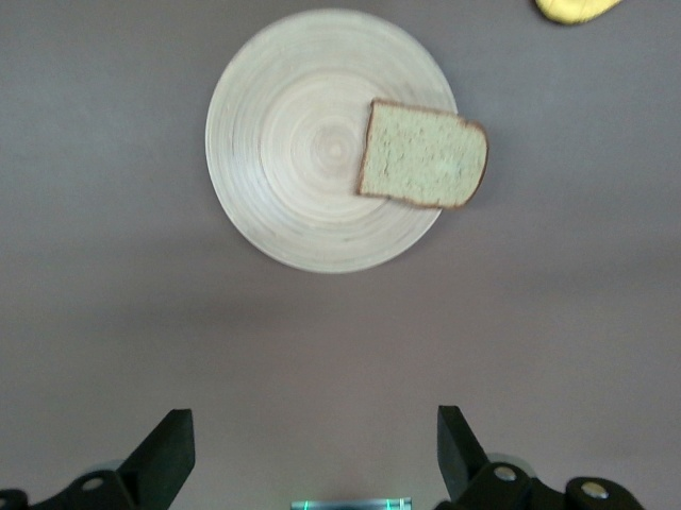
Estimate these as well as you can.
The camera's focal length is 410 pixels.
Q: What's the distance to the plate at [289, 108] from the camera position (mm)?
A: 503 mm
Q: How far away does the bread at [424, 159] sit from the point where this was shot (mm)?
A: 481 mm
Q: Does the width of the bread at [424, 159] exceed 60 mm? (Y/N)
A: Y
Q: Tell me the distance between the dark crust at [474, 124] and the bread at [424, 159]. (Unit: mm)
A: 66 mm
